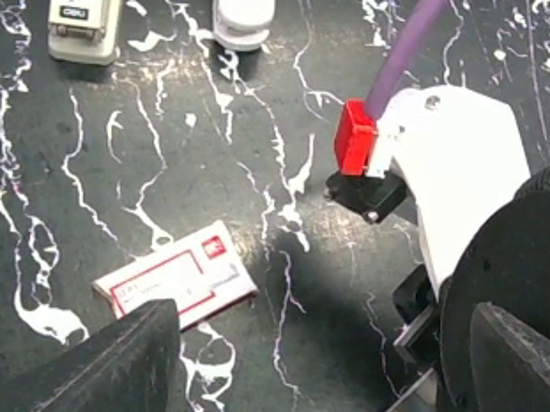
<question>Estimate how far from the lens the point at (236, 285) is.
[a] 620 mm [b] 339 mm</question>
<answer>[b] 339 mm</answer>
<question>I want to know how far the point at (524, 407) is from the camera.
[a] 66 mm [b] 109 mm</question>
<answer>[b] 109 mm</answer>
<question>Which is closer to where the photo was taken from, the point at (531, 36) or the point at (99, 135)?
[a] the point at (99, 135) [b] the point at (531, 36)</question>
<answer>[a] the point at (99, 135)</answer>
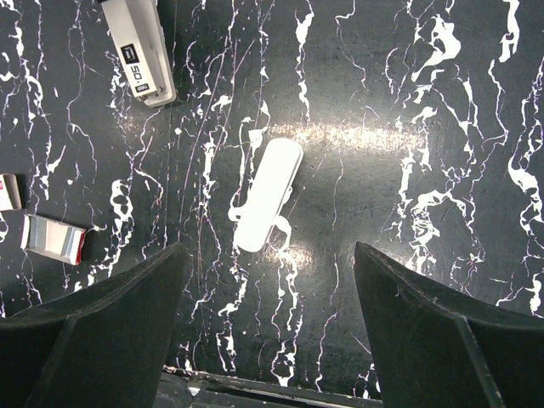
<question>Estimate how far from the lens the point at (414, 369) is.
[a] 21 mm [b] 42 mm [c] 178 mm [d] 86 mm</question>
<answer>[d] 86 mm</answer>
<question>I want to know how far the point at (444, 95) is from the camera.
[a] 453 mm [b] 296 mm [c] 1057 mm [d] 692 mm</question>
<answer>[b] 296 mm</answer>
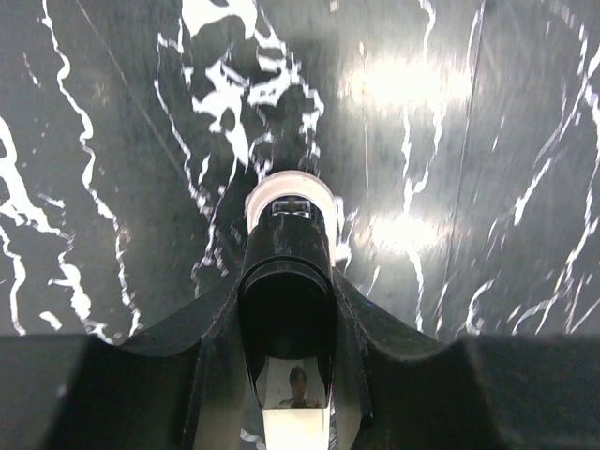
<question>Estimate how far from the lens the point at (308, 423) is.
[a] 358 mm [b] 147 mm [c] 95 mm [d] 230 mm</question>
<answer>[b] 147 mm</answer>
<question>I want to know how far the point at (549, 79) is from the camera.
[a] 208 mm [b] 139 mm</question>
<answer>[b] 139 mm</answer>
